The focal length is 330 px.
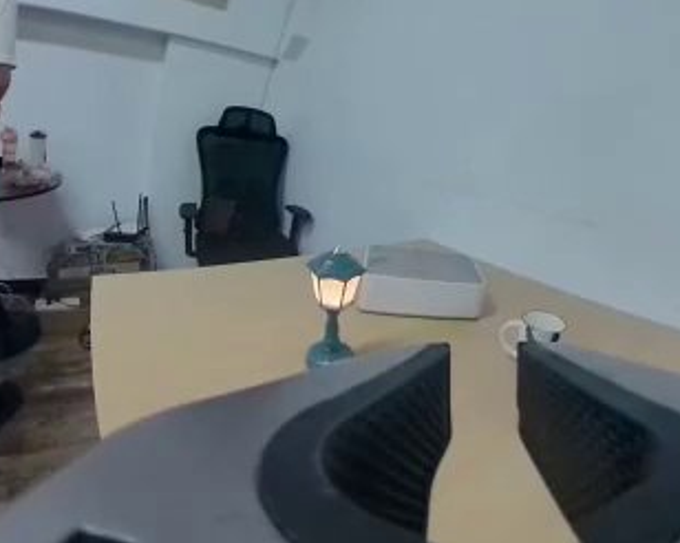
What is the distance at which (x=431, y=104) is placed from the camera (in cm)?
110.5

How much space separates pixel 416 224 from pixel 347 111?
27.65 inches

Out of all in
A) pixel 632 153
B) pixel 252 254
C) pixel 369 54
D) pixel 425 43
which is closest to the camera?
pixel 632 153

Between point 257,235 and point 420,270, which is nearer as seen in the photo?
point 420,270

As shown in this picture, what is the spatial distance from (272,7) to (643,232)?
229.0 cm

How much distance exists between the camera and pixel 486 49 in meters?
0.862

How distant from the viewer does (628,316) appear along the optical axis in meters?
0.668

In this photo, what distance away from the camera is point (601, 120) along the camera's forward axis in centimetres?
62.3

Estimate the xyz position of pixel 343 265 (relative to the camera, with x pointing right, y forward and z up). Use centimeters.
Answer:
(0.4, 48.4, 0.7)

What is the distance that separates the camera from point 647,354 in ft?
1.685

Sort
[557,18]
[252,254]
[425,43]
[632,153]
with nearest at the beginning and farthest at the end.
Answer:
1. [632,153]
2. [557,18]
3. [425,43]
4. [252,254]

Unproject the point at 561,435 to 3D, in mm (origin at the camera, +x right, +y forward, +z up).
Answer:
(58, 82, -52)

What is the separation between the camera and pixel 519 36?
75.2 centimetres

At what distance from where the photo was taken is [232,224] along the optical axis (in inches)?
78.81

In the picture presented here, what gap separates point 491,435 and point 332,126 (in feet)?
5.218

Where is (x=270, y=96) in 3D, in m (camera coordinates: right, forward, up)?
(-0.499, 1.999, 1.057)

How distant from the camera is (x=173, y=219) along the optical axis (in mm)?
2074

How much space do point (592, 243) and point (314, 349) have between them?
29.55 inches

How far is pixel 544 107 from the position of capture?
750 mm

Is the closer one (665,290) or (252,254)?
(665,290)

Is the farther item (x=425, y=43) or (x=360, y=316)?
(x=425, y=43)

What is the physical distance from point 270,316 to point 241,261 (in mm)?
1157

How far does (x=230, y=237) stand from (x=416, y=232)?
45.55 inches
